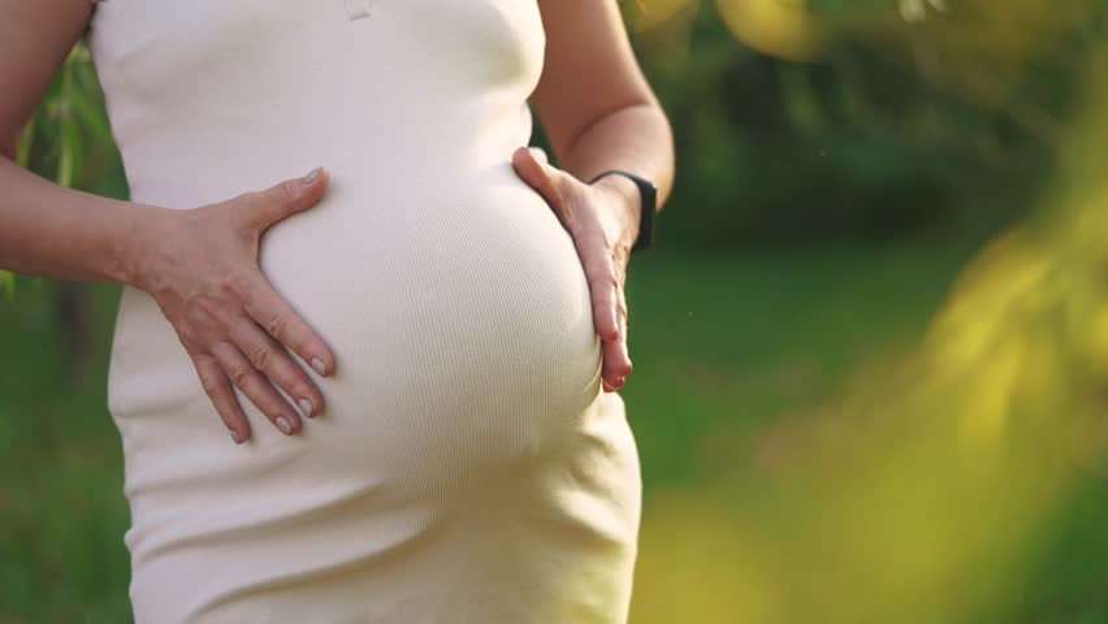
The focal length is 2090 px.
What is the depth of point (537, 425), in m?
1.13
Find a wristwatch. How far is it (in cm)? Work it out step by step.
Pixel: (646, 207)
Endpoints: (628, 172), (652, 242)
Size in the image = sqrt((652 - 628)**2 + (242 - 172)**2) = 74 px
Actual size ~ 4.7 cm
Depth = focal length * actual size / size in the image = 2090 * 4.7 / 74 = 132.7 cm
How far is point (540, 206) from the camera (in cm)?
117.3
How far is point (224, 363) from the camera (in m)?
1.11
